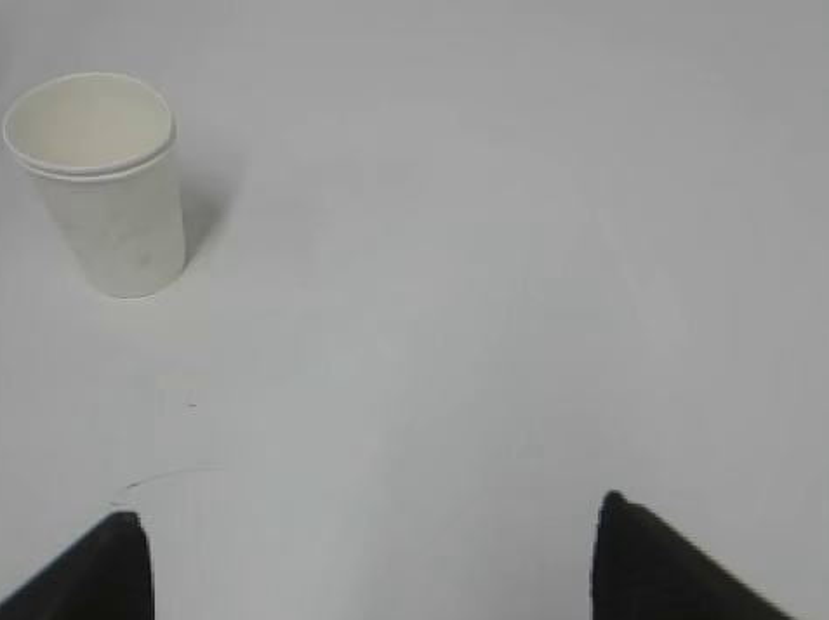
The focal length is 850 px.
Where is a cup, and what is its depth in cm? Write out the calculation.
Pixel: (103, 183)
Edges: (51, 216), (175, 140)
Span in pixels = sqrt((175 - 51)^2 + (216 - 140)^2) = 145 px
Actual span: about 6.7 cm
Distance from the camera = focal length * actual span / span in pixels = 850 * 6.7 / 145 = 39.3 cm
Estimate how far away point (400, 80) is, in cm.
55.7
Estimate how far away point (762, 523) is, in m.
0.365
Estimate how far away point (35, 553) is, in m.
0.353
